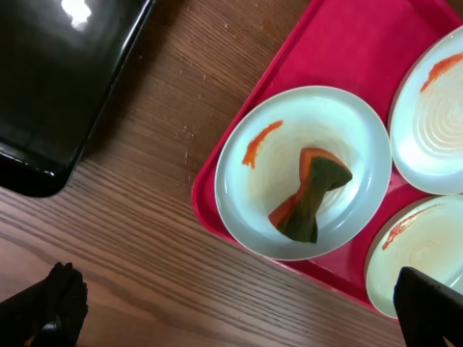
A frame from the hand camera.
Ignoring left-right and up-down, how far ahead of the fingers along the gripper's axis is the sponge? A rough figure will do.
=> 204 millimeters
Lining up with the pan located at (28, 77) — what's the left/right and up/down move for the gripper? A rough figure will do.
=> 170 millimeters to the left, then 32 millimeters up
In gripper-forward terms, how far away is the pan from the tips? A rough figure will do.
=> 188 millimeters
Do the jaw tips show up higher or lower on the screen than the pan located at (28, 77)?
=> lower
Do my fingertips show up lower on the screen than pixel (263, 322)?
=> no
